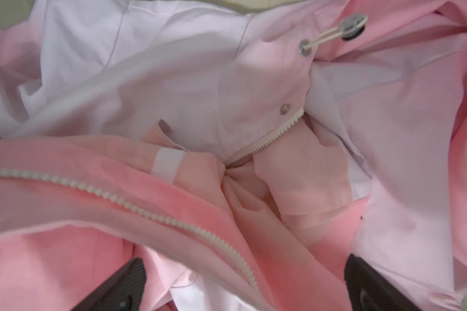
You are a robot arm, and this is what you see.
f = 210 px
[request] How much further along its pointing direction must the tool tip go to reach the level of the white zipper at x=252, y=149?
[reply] It's 0.110m.
